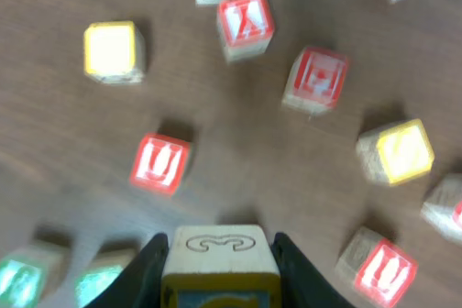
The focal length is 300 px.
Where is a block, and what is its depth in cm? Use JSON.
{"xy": [220, 272], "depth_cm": 7.1}
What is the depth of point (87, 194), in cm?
22.0
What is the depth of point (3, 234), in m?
0.220
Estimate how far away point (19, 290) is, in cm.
18.8
